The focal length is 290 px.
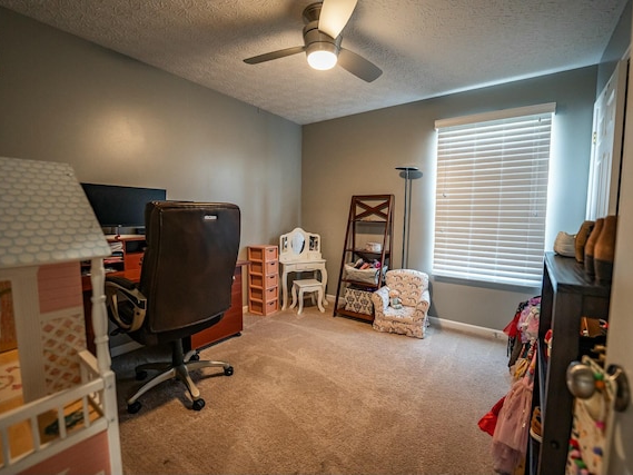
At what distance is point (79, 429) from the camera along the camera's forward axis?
3.07 ft

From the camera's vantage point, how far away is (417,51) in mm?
2170

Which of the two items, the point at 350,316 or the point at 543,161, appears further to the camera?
the point at 350,316

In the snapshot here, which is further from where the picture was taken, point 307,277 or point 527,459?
point 307,277

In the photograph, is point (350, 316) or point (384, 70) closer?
point (384, 70)

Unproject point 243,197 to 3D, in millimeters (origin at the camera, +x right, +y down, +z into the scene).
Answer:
(-852, -470, 3416)

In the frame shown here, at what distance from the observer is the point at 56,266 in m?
1.04

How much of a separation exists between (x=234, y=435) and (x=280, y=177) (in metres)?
2.95

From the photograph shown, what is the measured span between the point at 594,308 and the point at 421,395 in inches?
56.9

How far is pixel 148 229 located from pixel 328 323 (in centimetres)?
218

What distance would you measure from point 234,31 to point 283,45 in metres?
0.36

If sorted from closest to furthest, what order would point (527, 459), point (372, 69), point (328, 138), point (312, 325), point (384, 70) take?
point (527, 459) < point (372, 69) < point (384, 70) < point (312, 325) < point (328, 138)

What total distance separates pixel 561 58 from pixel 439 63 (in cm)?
90

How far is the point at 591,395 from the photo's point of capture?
47 cm

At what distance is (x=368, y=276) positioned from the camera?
10.5ft

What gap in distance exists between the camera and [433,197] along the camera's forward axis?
3118mm

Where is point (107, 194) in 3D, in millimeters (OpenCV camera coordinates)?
(-1575, -328, 2237)

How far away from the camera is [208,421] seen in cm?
169

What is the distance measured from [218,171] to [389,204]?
6.32 feet

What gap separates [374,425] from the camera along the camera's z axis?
164 centimetres

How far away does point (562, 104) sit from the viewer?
241cm

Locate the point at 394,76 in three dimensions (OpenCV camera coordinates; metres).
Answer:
(0.70, -1.44, 2.57)

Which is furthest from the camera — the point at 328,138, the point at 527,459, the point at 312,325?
the point at 328,138
